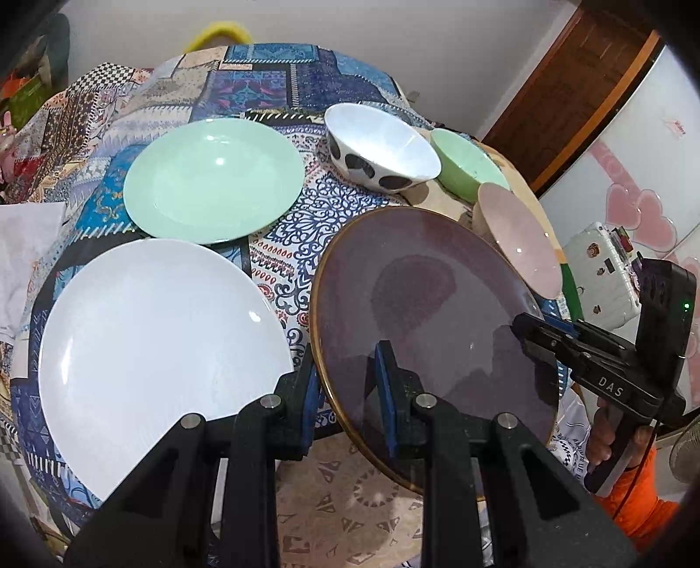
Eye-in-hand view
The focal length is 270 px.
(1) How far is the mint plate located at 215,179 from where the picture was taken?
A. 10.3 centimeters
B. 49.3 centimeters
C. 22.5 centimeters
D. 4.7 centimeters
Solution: C.
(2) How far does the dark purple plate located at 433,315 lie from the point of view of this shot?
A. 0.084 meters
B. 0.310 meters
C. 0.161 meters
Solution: C.
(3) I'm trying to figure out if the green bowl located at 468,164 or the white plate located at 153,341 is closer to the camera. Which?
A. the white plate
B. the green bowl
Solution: A.
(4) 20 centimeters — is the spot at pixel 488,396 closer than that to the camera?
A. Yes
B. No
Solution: A.
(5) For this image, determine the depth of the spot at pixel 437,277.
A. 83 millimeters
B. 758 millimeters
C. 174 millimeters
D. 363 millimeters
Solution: C.
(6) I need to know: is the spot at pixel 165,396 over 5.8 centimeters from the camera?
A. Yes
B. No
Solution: A.
